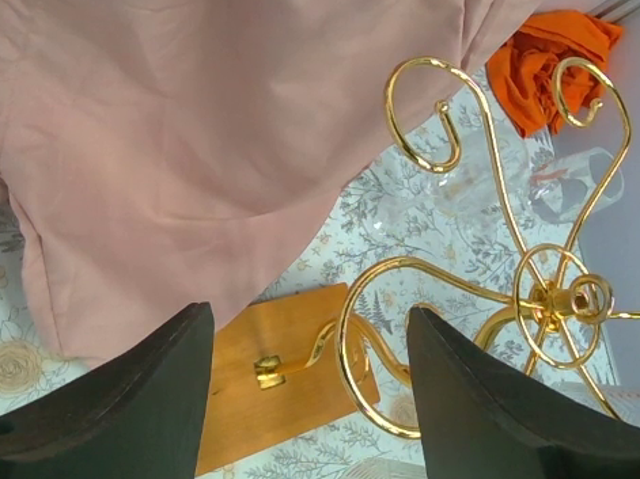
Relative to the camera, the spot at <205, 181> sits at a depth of 452 mm.
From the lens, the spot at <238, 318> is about 505 mm away.
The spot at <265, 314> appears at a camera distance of 519 mm.
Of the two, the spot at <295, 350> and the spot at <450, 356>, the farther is the spot at <295, 350>.
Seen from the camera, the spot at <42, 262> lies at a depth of 374 mm.
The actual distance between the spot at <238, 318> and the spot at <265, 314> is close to 27 mm.
